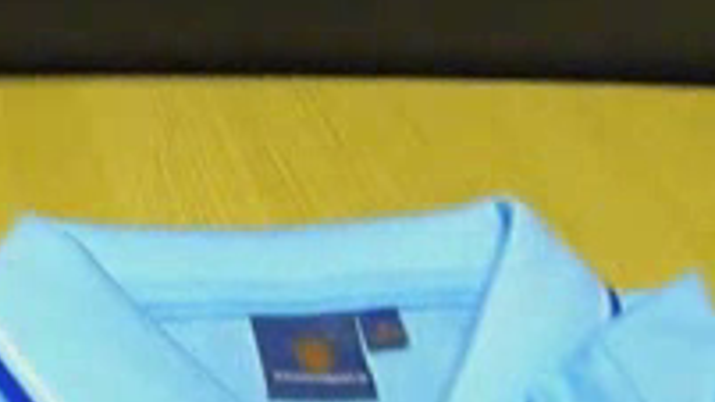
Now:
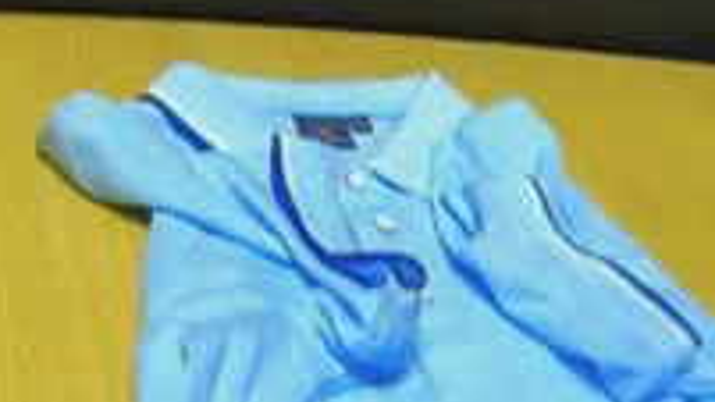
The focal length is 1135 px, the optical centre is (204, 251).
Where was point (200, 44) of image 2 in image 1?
[95, 144]
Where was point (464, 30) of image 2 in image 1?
[535, 66]
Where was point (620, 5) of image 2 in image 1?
out of view
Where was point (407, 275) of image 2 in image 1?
out of view
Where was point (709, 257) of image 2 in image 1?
out of view
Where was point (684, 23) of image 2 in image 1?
out of view
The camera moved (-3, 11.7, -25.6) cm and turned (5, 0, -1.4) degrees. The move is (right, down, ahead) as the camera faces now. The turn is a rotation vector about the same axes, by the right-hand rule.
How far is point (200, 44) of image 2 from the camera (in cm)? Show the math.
Match in image 1: (95, 144)
Lens distortion: too large to triangulate
Depth by eye: about 59.5 cm
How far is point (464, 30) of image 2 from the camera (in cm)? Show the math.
Match in image 1: (535, 66)
Lens distortion: too large to triangulate
Depth by eye: about 65.4 cm
